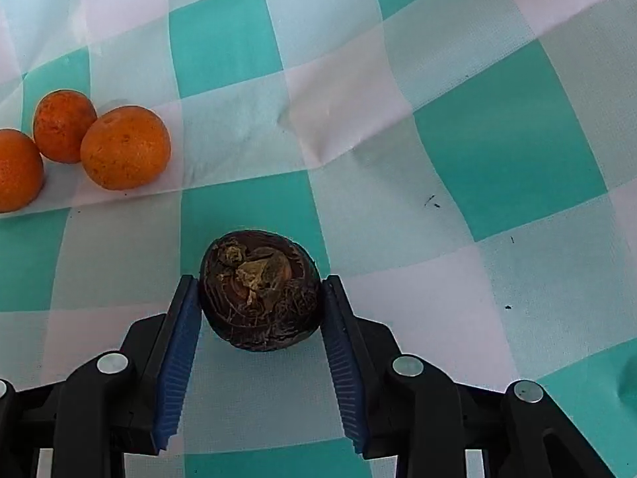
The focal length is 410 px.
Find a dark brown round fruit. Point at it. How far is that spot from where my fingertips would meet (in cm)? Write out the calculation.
Where the fingertips would meet: pixel (262, 300), depth ≈ 12.9 cm
Dark brown round fruit: pixel (260, 299), depth ≈ 10.8 cm
Forward = object depth − fingertip depth = 10.8 − 12.9 = -2.1 cm
Right of the fingertips ≈ -0.1 cm
Down from the fingertips ≈ -0.7 cm
Straight-line distance = √(forward² + right² + down²) = √((-2.1)² + (-0.1)² + (-0.7)²) = 2.2 cm
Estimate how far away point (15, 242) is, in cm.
17.4
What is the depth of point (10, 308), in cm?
14.9
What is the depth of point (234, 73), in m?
0.207
